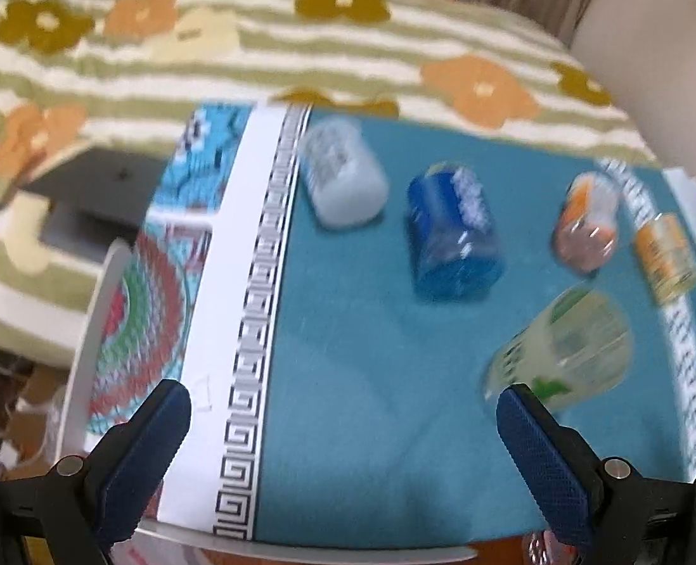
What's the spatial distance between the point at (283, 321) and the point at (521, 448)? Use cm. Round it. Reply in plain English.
The straight-line distance between the point at (283, 321) and the point at (521, 448) is 21 centimetres.
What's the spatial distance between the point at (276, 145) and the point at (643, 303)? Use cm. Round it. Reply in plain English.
The straight-line distance between the point at (276, 145) and the point at (643, 303) is 42 centimetres.
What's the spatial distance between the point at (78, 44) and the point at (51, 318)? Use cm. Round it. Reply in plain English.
The straight-line distance between the point at (78, 44) and the point at (51, 318) is 76 centimetres.
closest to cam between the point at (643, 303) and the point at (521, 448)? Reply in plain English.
Of the point at (521, 448) and the point at (643, 303), the one nearer the lens is the point at (521, 448).
